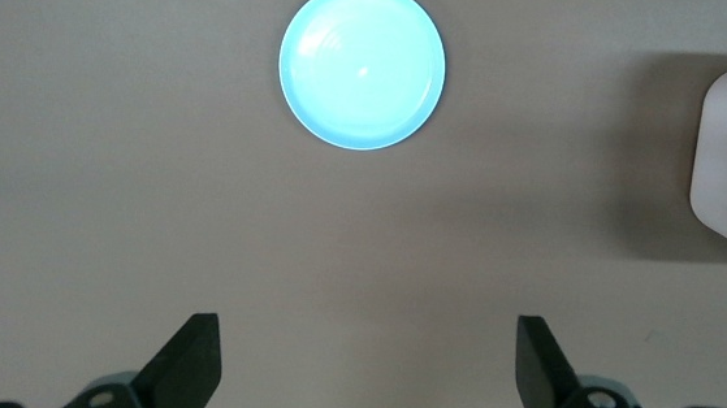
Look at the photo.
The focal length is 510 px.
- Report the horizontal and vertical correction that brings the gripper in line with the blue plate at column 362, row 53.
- 3.3 cm left; 13.9 cm up
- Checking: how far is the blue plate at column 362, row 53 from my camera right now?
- 57.6 cm
